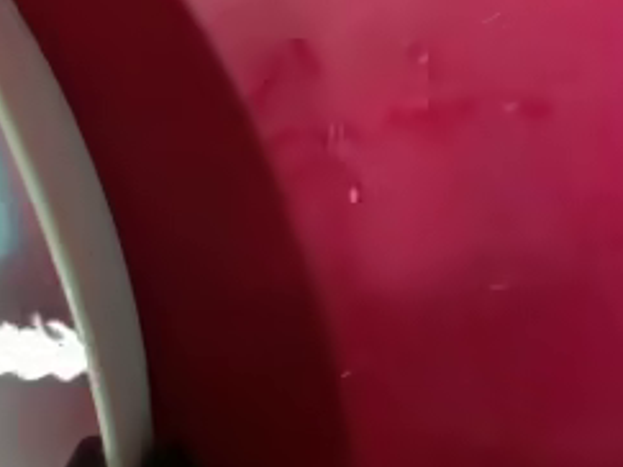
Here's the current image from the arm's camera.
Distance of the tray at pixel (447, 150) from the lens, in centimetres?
The tray at pixel (447, 150) sits about 7.8 cm away.
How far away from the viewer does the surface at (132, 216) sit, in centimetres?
Approximately 9.5 cm.
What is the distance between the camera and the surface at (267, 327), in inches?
Maybe 3.6 in.
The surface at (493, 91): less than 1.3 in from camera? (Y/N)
N
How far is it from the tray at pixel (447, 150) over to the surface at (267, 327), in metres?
Roughly 0.028 m in a straight line.
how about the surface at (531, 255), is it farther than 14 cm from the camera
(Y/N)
N
